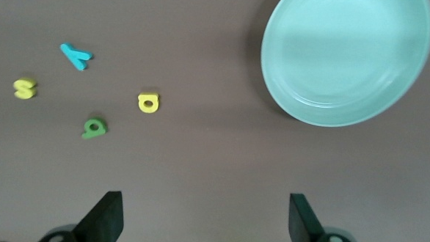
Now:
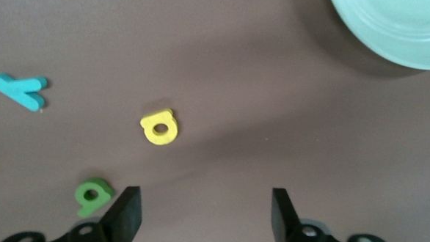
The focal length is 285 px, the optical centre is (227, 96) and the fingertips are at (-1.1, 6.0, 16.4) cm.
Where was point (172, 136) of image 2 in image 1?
[153, 109]
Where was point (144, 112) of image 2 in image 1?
[142, 91]
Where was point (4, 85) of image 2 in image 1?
[67, 51]
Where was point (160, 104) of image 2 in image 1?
[153, 88]
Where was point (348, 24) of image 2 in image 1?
[265, 80]
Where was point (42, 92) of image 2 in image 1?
[87, 61]
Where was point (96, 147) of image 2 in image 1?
[107, 101]
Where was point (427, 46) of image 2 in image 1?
[308, 107]
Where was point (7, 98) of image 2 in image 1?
[65, 57]
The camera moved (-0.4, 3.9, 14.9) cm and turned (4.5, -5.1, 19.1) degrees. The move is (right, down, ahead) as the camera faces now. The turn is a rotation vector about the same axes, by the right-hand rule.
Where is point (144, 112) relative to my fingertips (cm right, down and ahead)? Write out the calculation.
Match in image 1: (142, 91)
Lens distortion: small
With the camera's turn undone = (142, 91) rotated by (-4.5, 5.1, -19.1) degrees = (175, 136)
Parallax in x = 175 - 144 = 31 px
Pixels from centre = 175 - 227 = -52 px
Depth = (focal length * move right - pixels from centre * move ahead) / parallax = (285 * (-0.4) - (-52) * 14.9) / 31 = (-114 - (-774.8)) / 31 = 660.8 / 31 = 21.3 cm
Right of the camera = (x - centre x) * depth / focal length = (144 - 227) * 21.3 / 285 = -6.2 cm
Down from the camera = (y - centre y) * depth / focal length = (112 - 96) * 21.3 / 285 = 1.2 cm
From the fingertips = (right, down, depth) - fingertips = (-6.2, 1.2, 21.3) - (-1.1, 6.0, 16.4) = (-5.1, -4.8, 4.9) cm
Between the fingers? no
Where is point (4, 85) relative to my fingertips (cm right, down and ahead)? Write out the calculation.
Match in image 1: (67, 51)
Lens distortion: small
With the camera's turn undone = (67, 51) rotated by (-4.5, 5.1, -19.1) degrees = (97, 123)
Parallax in x = 97 - 4 = 93 px
Pixels from centre = 97 - 227 = -130 px
Depth = (focal length * move right - pixels from centre * move ahead) / parallax = (285 * (-0.4) - (-130) * 14.9) / 93 = (-114 - (-1937)) / 93 = 1823 / 93 = 19.6 cm
Right of the camera: about -15.5 cm
Down from the camera: about -0.8 cm
From the fingertips = (right, down, depth) - fingertips = (-15.5, -0.8, 19.6) - (-1.1, 6.0, 16.4) = (-14.4, -6.8, 3.2) cm
Between the fingers? no
